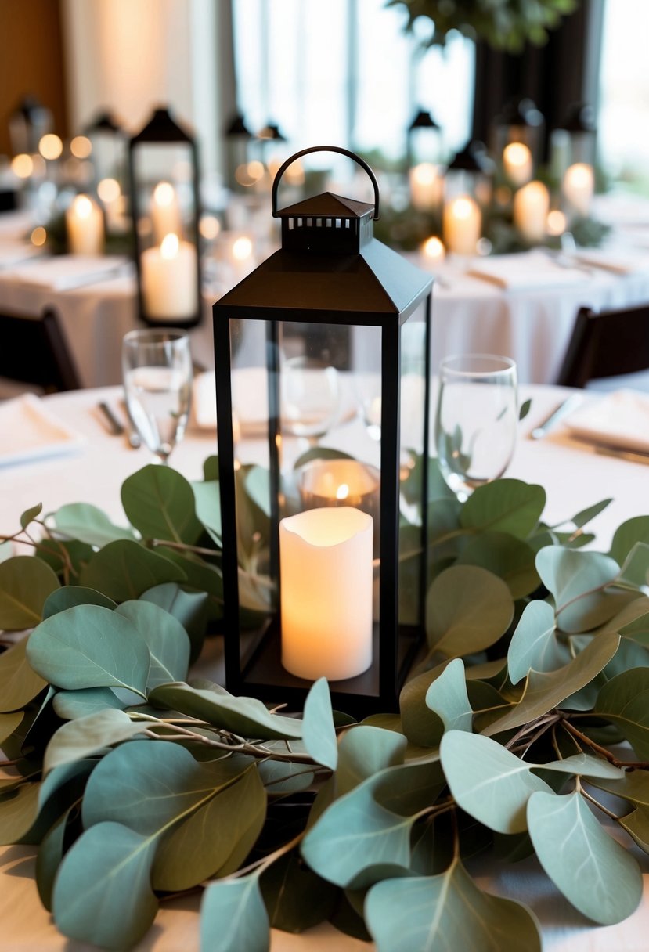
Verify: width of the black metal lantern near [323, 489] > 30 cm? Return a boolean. false
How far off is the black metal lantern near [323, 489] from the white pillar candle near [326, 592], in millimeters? It comes to 84 mm.
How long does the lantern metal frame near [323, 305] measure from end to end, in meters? I'd put the lantern metal frame near [323, 305] at 0.398 m.
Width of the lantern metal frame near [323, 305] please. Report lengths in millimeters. I'd estimate 151 mm.
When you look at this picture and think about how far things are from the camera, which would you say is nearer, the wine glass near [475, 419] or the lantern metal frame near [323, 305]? That's the lantern metal frame.
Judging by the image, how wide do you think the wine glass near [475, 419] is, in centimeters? About 6.9 cm, judging by the image.
